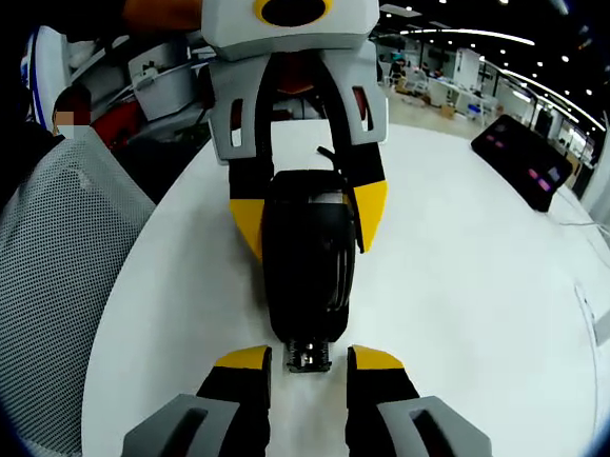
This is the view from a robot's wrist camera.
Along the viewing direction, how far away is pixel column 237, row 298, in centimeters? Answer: 15.9 centimeters.
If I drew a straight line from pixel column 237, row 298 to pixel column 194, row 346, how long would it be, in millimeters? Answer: 51 millimeters.
